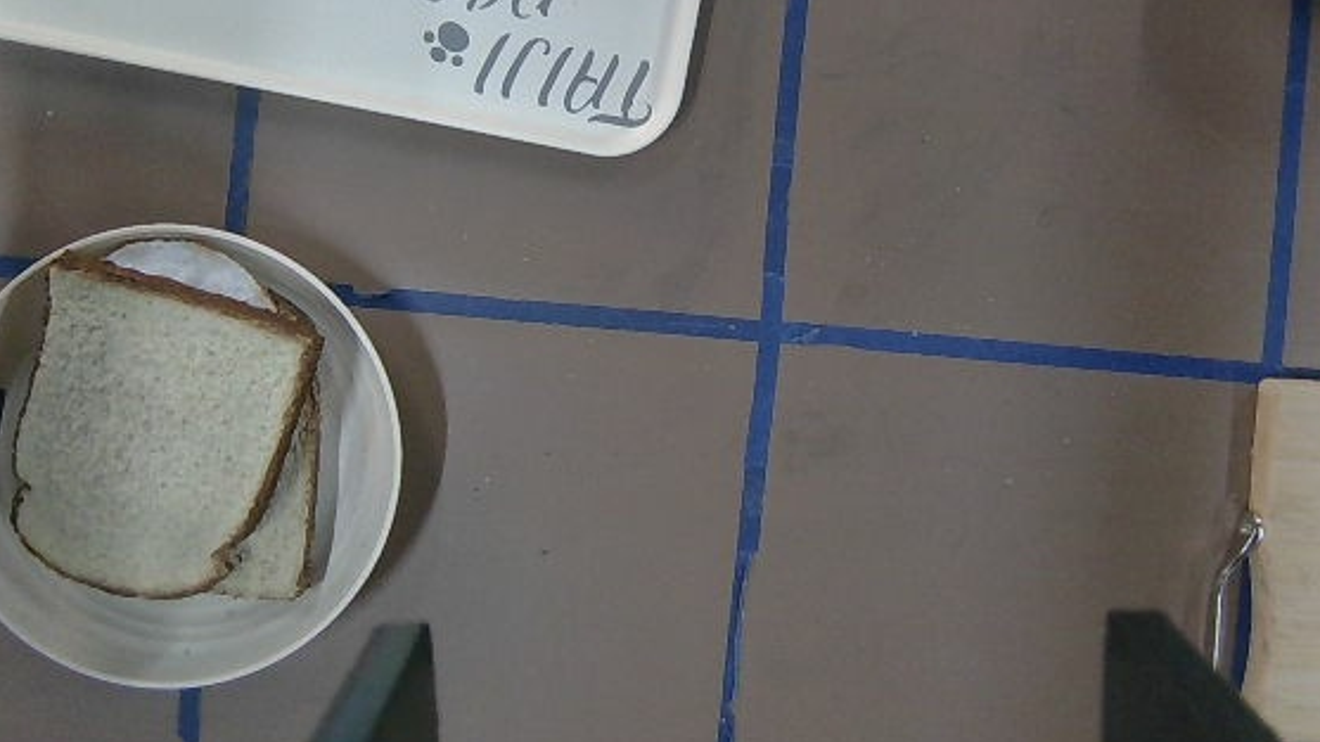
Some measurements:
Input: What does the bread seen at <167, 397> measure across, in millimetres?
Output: 108 mm
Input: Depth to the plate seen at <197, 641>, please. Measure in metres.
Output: 0.489 m
